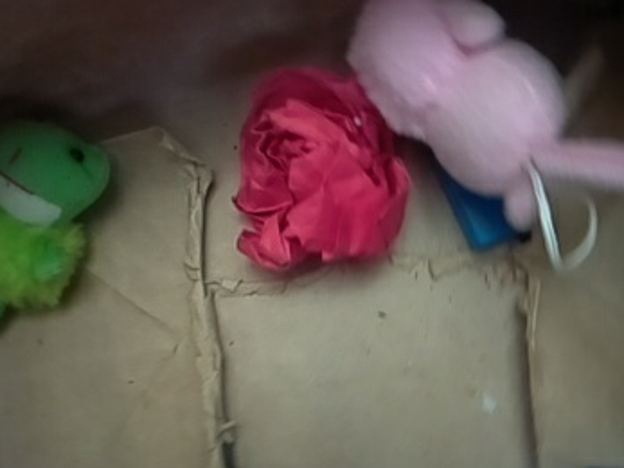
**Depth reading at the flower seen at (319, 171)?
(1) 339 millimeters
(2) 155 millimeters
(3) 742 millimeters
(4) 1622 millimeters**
(2)

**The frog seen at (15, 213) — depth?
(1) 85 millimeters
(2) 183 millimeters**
(2)

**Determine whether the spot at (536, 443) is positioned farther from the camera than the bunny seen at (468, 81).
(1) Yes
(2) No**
(1)

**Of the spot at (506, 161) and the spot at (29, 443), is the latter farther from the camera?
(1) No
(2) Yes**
(2)

